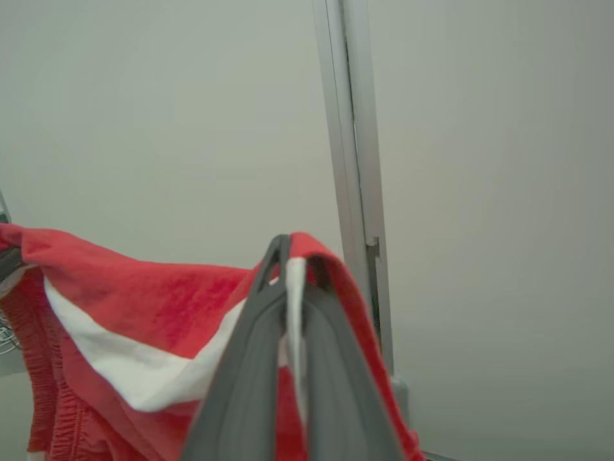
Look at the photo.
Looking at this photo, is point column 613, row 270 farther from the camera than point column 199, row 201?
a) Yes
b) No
b
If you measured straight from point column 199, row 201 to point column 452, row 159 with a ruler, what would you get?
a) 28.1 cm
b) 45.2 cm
b
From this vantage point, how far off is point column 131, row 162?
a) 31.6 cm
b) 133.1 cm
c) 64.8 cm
c
